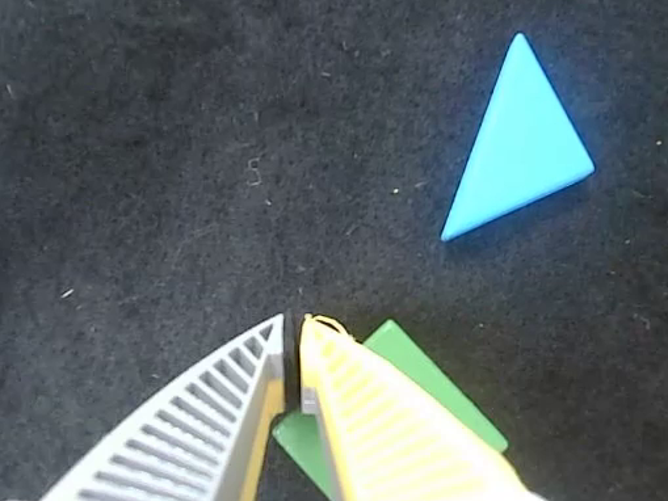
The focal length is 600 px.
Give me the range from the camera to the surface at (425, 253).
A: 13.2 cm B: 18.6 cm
A
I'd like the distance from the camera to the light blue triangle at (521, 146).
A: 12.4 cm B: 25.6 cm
A
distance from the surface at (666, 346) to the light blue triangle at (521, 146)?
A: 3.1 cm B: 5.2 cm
B
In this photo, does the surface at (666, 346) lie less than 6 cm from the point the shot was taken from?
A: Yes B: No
B
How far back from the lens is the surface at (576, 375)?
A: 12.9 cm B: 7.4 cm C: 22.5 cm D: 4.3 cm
A
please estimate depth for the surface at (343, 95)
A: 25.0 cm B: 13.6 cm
B
